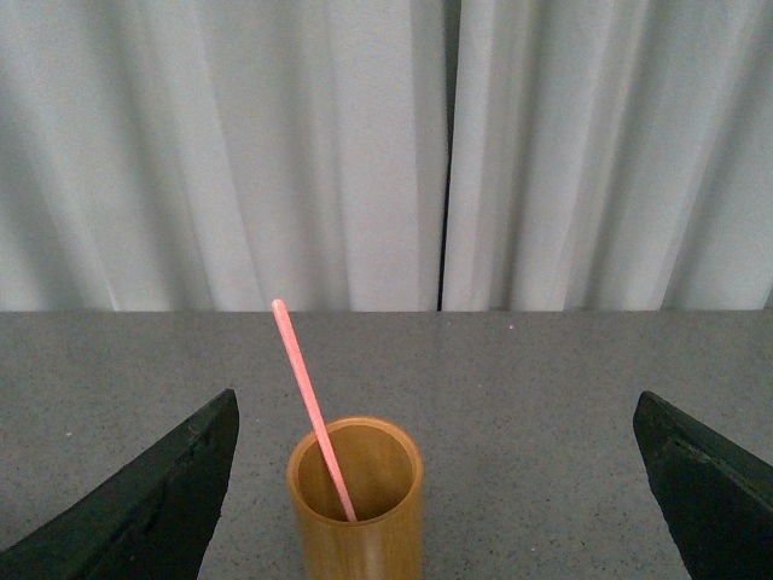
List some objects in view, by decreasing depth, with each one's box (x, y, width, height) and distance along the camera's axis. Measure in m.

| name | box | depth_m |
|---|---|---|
| white curtain | [0, 0, 773, 311] | 0.564 |
| brown wooden cup | [286, 416, 138, 164] | 0.328 |

